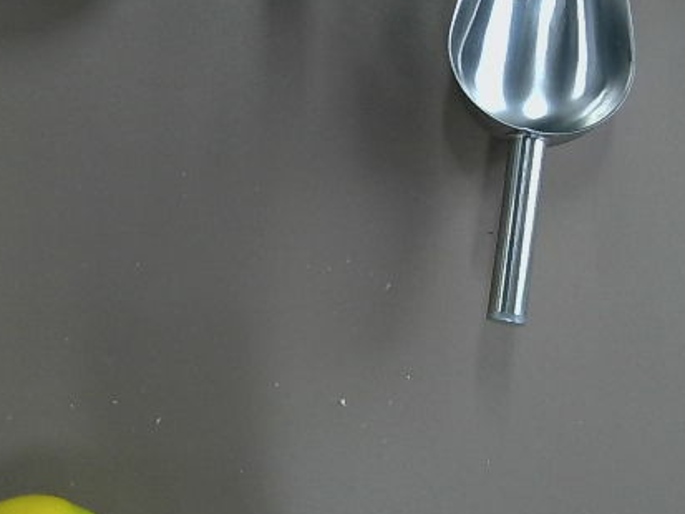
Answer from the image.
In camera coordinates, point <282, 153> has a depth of 42.3 centimetres.
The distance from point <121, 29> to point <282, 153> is 11.4 centimetres.
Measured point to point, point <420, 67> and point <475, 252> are 10.9 centimetres apart.
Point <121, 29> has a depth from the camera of 42.6 centimetres.
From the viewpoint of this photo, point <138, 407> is 41.6 centimetres away.
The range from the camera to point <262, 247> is 42.0 centimetres.
